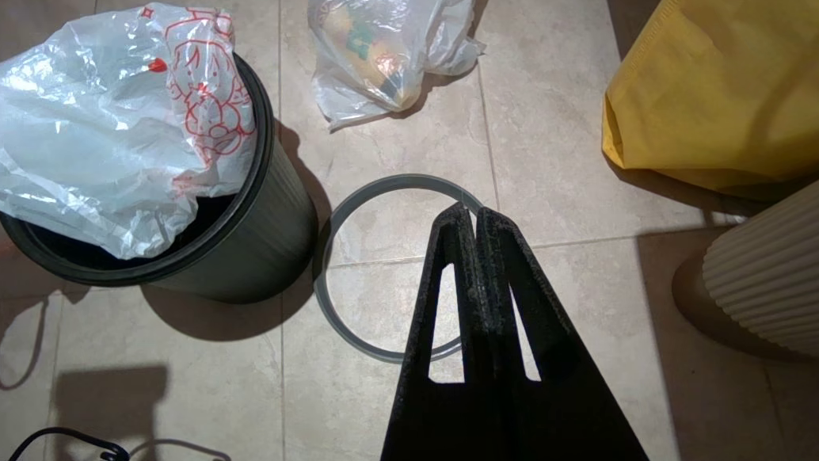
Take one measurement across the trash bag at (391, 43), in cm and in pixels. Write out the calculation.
Actual span ≈ 23.0 cm
Opposite edges: (316, 43), (479, 43)
Apparent span = 479 - 316 = 163 px
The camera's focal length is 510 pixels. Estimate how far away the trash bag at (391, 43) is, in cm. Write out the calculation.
Depth = focal length · actual span / apparent span = 510 · 23.0 / 163 = 72.0 cm
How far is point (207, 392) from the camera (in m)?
0.647
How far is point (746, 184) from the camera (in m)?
0.628
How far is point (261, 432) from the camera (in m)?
0.631
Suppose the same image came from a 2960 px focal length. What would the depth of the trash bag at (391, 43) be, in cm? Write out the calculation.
Depth = focal length · actual span / apparent span = 2960 · 23.0 / 163 = 417.7 cm
